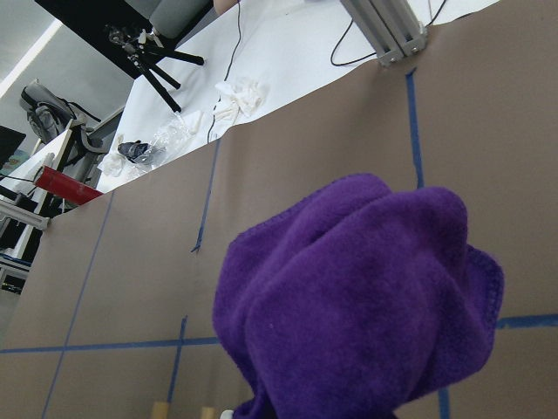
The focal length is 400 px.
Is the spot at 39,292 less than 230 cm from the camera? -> yes
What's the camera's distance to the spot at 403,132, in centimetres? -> 50.8 cm
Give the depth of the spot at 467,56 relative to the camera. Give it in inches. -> 19.5 in
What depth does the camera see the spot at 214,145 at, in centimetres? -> 77.4 cm
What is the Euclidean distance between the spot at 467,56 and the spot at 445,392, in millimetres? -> 387 mm
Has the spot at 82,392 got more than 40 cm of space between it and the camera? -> yes
